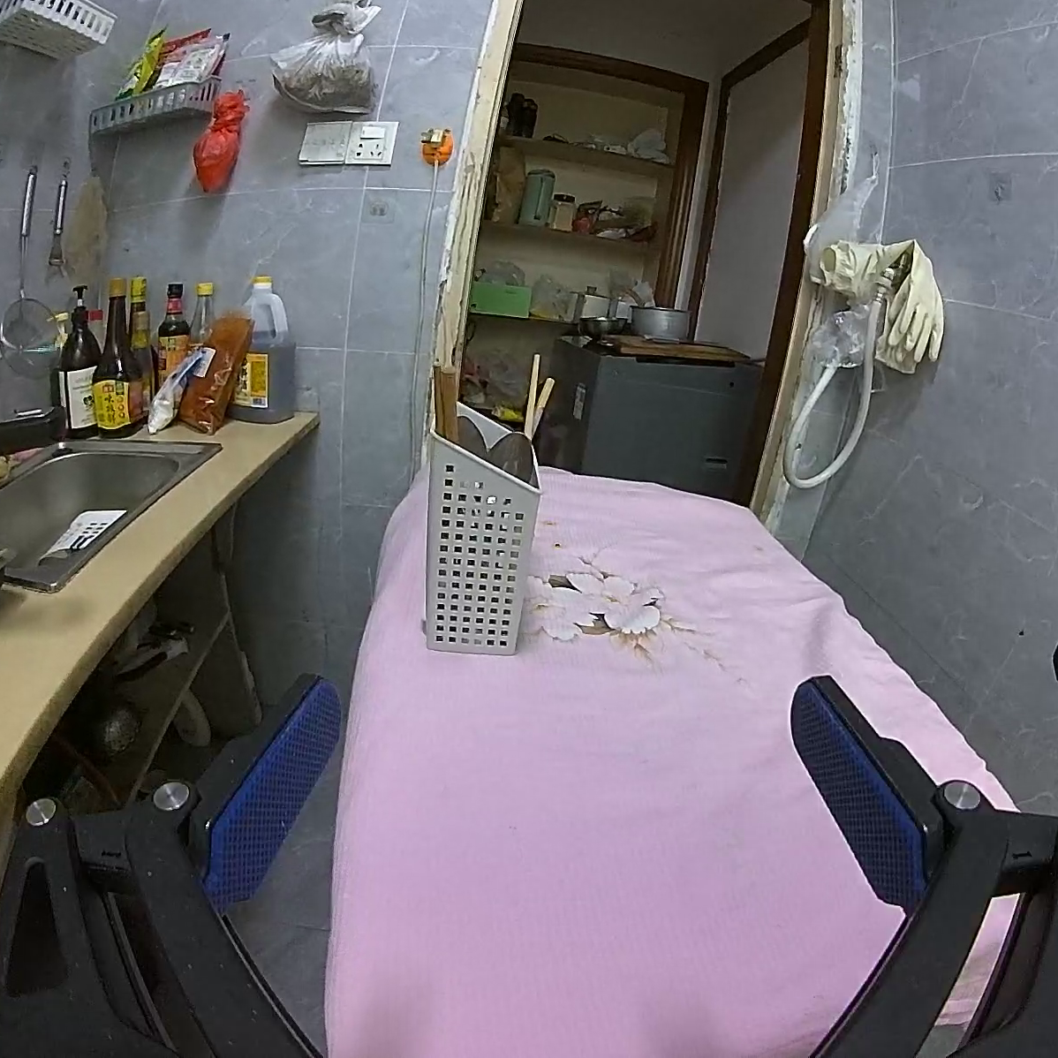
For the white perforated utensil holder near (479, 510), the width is 7.1 cm.
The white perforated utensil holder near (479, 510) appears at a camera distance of 35.7 cm.
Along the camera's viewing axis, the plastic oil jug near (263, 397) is 79.3 cm out.
